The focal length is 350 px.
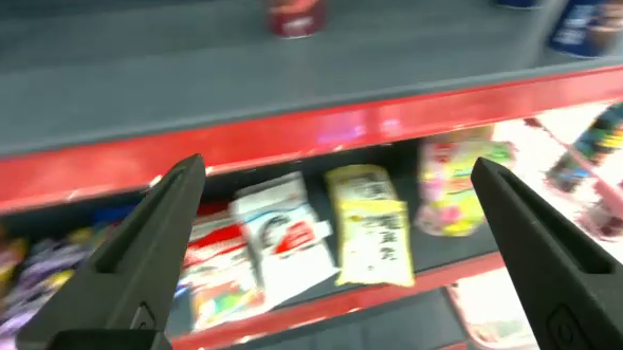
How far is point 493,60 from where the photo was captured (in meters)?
0.377

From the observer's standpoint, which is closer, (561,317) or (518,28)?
(561,317)

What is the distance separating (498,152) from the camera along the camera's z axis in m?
0.618

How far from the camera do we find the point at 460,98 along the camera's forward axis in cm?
34.4

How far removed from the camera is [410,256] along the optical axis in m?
0.672

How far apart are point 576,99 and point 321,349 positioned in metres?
0.795

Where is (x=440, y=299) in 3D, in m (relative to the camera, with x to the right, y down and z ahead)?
(0.373, 0.362, 0.988)

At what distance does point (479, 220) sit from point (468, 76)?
421mm

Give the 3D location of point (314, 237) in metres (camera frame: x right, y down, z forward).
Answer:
(0.006, 0.119, 0.653)

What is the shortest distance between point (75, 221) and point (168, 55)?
496 millimetres

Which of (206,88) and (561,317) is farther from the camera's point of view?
(206,88)

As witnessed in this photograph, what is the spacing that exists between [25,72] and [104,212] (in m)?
0.396

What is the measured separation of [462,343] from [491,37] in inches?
32.40

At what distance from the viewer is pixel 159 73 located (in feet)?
1.182

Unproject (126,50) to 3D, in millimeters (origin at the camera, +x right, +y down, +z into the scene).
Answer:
(-211, -142, 399)

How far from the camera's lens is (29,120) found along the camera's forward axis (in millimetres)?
304

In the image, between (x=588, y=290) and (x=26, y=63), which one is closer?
(x=588, y=290)

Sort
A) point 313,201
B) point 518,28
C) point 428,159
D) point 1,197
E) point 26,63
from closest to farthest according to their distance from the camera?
point 1,197, point 26,63, point 518,28, point 428,159, point 313,201

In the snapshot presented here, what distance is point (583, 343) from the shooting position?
0.074m

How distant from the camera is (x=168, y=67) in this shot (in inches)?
14.54

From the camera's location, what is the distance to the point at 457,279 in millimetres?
684

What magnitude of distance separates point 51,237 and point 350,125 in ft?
2.228

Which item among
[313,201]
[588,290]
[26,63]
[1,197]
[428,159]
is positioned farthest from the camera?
[313,201]
